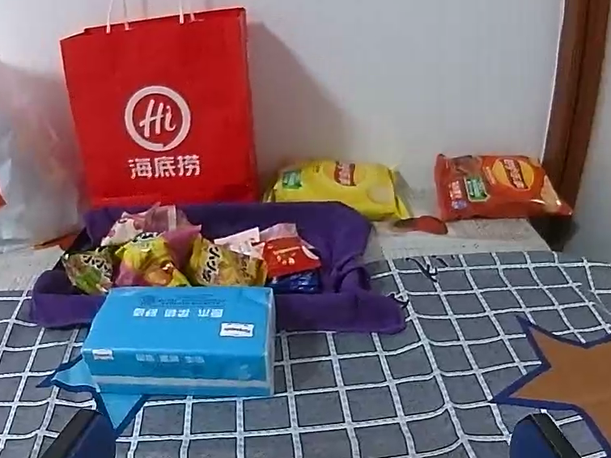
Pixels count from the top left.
gripper aperture needed for the blue tissue pack at pixel (152, 341)? I need it in centimeters. Tell me briefly.
Answer: Maybe 9.3 cm.
how far away is the blue tissue pack at pixel (152, 341) from the red snack packet at pixel (476, 188)
I need it in centimeters. Tell me briefly.
Answer: Somewhere around 48.7 cm.
What depth does the camera see the red paper bag at pixel (157, 89) at? I need it in centimeters. Tell me briefly.
Answer: It's roughly 54.2 cm from the lens.
